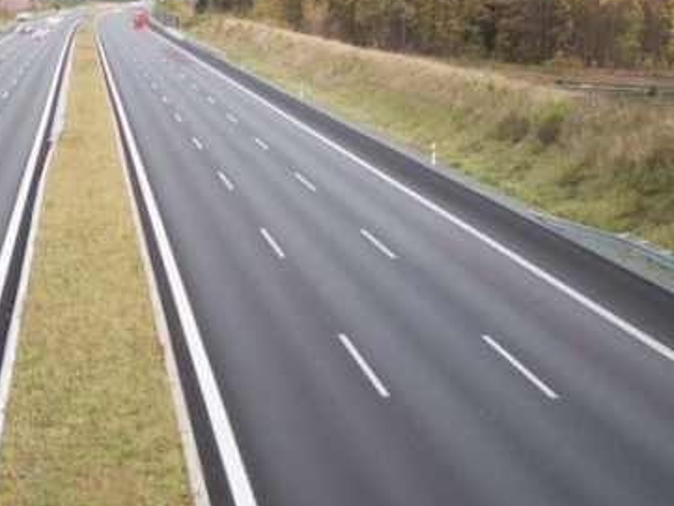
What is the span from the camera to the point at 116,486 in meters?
12.7

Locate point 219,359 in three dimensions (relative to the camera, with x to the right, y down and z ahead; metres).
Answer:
(-2.06, 1.81, 17.49)

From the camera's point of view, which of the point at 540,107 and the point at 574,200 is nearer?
the point at 574,200

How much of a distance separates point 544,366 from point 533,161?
1796 cm

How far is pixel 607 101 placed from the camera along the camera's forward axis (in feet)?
123

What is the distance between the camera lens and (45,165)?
34.7m

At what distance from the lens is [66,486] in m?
12.6

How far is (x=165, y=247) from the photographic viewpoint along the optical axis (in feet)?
80.4

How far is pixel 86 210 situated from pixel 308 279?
8601 millimetres

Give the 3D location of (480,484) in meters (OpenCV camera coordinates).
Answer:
(1.68, 2.87, 13.63)

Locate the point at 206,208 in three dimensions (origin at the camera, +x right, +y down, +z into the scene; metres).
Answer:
(-3.78, -1.28, 28.85)

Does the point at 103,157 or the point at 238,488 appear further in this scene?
the point at 103,157

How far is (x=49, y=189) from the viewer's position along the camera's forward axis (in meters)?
30.6

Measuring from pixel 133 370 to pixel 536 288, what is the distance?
9.42m

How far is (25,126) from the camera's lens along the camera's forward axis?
4402 centimetres

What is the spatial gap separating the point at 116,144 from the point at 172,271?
17785 millimetres

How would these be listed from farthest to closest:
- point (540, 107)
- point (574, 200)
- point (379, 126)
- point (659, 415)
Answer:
point (379, 126) → point (540, 107) → point (574, 200) → point (659, 415)

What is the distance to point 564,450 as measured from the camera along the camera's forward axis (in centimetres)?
1477

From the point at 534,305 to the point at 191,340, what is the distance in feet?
23.0

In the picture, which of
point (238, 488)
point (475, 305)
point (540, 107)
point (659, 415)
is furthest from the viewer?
point (540, 107)

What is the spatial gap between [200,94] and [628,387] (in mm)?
42112

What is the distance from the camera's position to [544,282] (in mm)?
22756

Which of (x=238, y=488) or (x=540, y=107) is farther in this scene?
(x=540, y=107)
